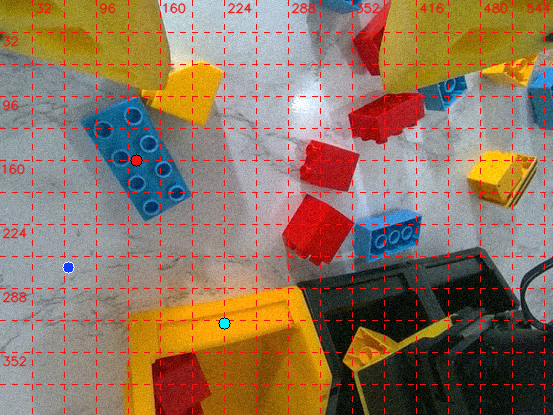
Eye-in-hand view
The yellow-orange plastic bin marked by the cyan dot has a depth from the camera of 22.3 centimeters.
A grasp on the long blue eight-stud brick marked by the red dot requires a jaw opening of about 3.1 centimeters.
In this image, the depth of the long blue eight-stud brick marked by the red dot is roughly 18.3 centimeters.
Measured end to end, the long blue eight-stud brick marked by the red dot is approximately 6.2 centimeters.
